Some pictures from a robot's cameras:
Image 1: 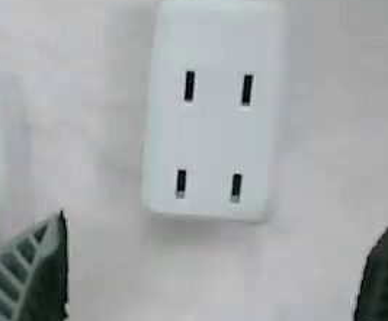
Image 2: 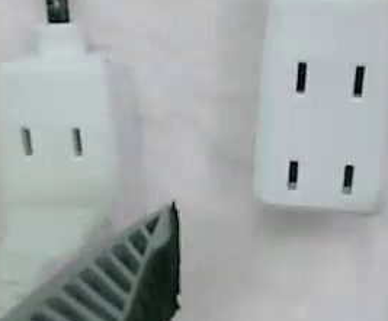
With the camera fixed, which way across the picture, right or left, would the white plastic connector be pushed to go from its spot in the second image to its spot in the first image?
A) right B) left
B
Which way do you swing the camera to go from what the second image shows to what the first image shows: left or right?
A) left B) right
B
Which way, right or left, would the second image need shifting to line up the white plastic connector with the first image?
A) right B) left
B
